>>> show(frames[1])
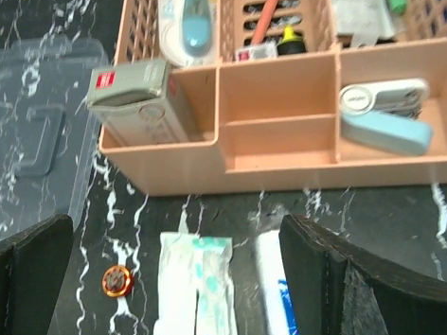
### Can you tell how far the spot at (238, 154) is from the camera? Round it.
Approximately 32 cm.

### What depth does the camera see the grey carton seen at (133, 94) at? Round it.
Approximately 23 cm.

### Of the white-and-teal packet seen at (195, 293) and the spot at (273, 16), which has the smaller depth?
The white-and-teal packet seen at (195, 293).

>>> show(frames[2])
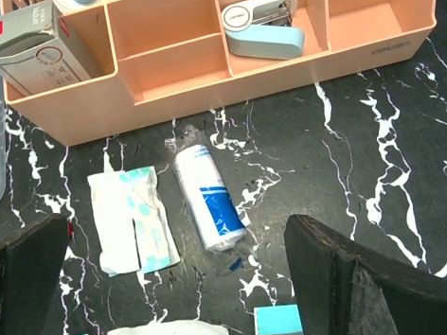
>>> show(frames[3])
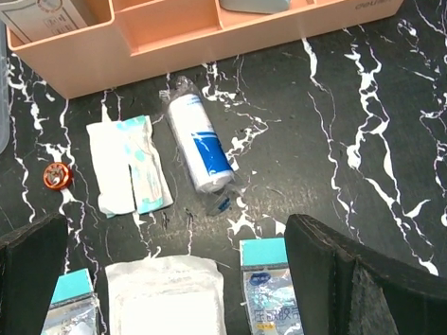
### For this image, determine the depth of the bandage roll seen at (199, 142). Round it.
Approximately 30 cm.

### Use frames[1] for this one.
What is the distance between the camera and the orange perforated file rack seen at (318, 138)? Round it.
Approximately 29 cm.

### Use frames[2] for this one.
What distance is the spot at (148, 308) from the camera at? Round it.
Approximately 29 cm.

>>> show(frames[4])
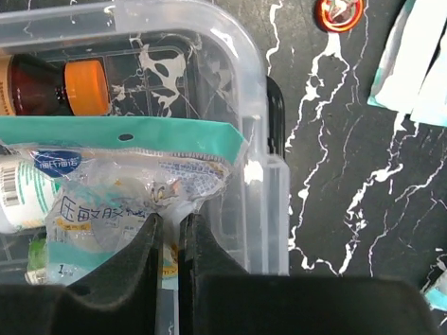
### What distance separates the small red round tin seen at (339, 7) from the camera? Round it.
Approximately 22 cm.

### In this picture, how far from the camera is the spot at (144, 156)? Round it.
Approximately 13 cm.

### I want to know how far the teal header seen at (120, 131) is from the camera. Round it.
Approximately 12 cm.

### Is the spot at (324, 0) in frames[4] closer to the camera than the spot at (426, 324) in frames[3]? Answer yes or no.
No.

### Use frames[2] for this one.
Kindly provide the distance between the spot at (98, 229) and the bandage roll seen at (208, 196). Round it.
Approximately 10 cm.

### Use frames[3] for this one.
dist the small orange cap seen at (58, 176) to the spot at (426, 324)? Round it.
Approximately 32 cm.

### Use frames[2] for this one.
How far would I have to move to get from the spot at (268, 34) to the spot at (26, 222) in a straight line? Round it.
Approximately 26 cm.

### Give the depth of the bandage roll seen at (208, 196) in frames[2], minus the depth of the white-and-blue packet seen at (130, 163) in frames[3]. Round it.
-5 cm.

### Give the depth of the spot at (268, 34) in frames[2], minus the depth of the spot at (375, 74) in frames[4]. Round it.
5 cm.

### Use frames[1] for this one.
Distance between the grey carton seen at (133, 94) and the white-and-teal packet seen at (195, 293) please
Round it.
Approximately 16 cm.

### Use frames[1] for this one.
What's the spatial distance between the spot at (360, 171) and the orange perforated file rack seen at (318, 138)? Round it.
Approximately 4 cm.

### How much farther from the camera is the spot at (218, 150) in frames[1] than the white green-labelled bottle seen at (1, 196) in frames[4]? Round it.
7 cm.

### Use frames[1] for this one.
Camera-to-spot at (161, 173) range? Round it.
Approximately 29 cm.

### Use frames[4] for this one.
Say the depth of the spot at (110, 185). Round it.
Approximately 13 cm.

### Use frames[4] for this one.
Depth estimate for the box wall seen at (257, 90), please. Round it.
Approximately 11 cm.

